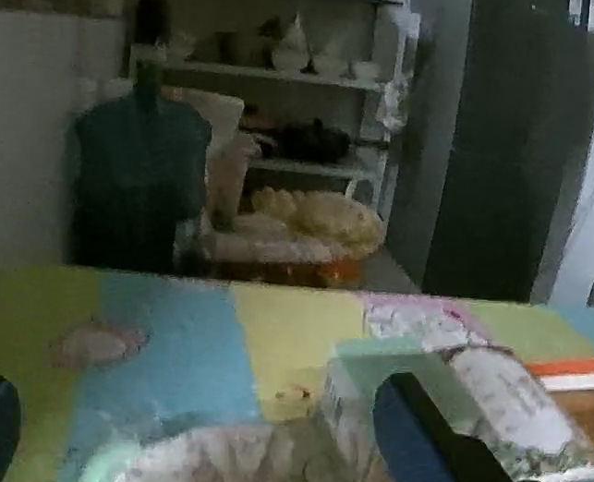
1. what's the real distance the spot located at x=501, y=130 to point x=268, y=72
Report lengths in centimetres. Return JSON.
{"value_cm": 92}
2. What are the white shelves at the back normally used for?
Storing household items
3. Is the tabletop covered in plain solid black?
No, it's multicoloured, with yellow, blue and green.
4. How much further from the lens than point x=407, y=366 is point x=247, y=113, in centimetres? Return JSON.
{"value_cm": 188}
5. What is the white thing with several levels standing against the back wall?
A shelving unit
